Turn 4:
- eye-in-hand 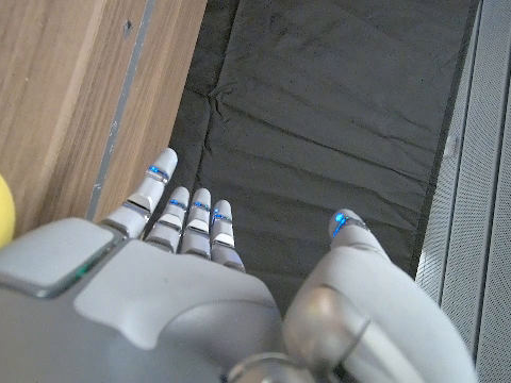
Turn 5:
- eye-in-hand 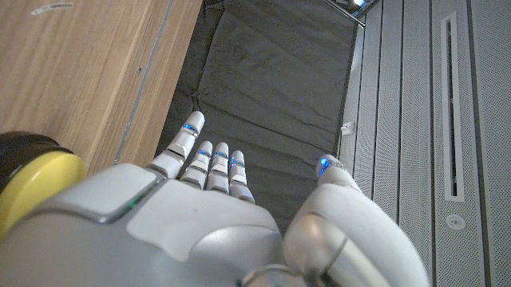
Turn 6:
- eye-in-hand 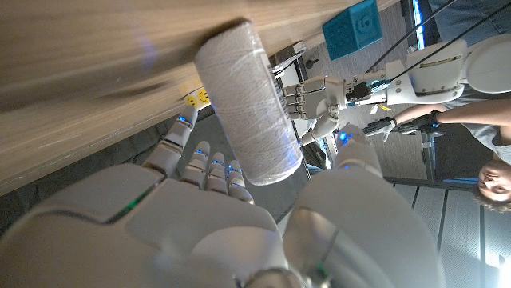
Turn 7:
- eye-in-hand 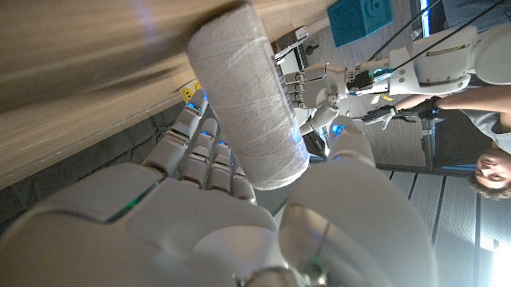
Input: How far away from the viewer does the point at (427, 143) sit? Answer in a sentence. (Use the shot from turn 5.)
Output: From the lens, the point at (427, 143) is about 1.20m away.
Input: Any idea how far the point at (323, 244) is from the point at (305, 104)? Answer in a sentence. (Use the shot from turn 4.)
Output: As the crow flies, the point at (323, 244) to the point at (305, 104) is 0.39m.
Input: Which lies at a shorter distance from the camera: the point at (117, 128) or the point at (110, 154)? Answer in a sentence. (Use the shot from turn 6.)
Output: In the depth comparison of the point at (117, 128) and the point at (110, 154), the closer one is the point at (117, 128).
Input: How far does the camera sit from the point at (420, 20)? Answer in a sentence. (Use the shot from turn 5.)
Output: The point at (420, 20) lies at roughly 1.42m from the camera.
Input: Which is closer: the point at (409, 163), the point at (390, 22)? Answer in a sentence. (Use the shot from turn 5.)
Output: Comparing the point at (409, 163) and the point at (390, 22), the smaller distance from the camera belongs to the point at (409, 163).
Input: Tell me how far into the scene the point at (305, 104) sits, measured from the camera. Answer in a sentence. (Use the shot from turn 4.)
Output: Measured from the camera, the point at (305, 104) is 0.72m away.
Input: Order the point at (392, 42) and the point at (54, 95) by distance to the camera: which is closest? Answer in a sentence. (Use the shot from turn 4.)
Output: Between the point at (54, 95) and the point at (392, 42), the nearer to the camera turns out to be the point at (54, 95).
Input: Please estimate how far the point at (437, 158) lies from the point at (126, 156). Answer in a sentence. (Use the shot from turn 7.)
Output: The direct distance between the point at (437, 158) and the point at (126, 156) works out to 2.29m.
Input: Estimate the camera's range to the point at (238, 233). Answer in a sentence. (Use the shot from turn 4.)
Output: The photo places the point at (238, 233) at a depth of 0.63m.
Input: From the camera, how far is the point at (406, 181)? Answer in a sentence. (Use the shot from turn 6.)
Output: The camera is separated from the point at (406, 181) by 1.78m.
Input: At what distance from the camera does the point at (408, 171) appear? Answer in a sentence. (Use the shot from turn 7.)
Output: The scene depth at the point at (408, 171) is 1.77m.
